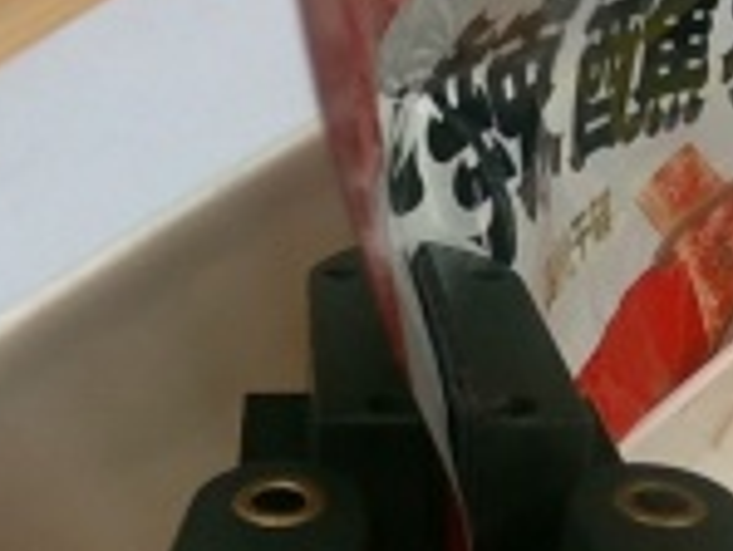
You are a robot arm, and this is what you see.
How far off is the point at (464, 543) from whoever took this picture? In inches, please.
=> 3.3 in
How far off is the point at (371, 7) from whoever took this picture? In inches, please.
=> 3.0 in
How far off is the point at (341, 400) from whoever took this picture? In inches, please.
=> 3.5 in
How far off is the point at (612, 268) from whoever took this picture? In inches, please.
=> 5.1 in
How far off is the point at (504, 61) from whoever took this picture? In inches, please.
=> 3.7 in
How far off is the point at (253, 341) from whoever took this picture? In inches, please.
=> 5.4 in
